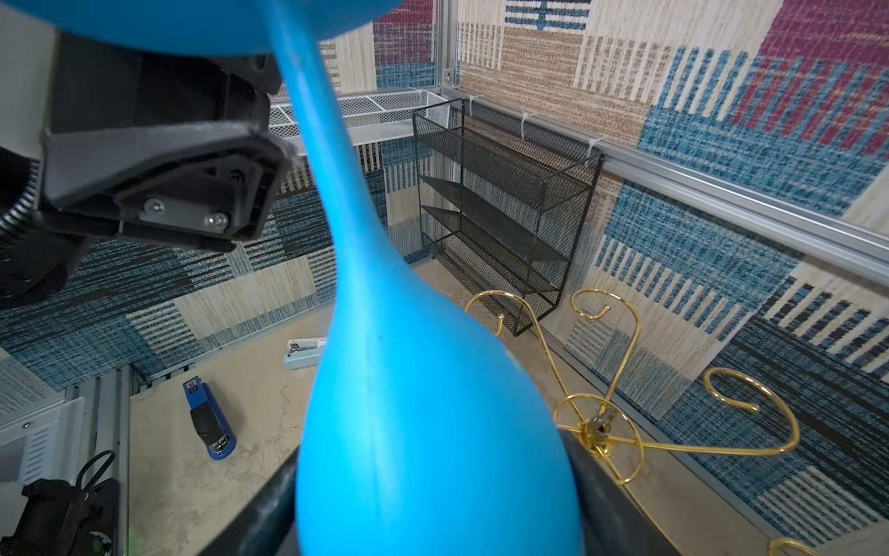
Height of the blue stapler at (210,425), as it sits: 56 mm
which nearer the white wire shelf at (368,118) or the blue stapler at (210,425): The blue stapler
